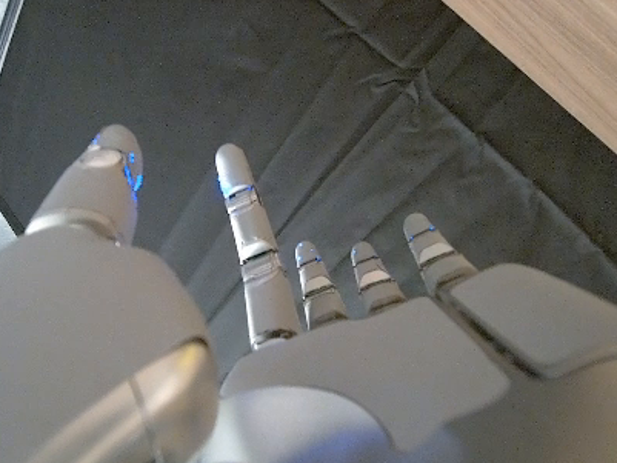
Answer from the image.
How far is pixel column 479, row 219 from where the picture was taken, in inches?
19.4 in

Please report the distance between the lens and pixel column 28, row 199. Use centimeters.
73.4 cm

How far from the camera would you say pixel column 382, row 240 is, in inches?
20.7 in

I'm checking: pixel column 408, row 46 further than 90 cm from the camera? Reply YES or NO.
NO

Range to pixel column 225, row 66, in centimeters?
58.0 cm

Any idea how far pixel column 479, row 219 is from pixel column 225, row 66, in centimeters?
45.6 cm

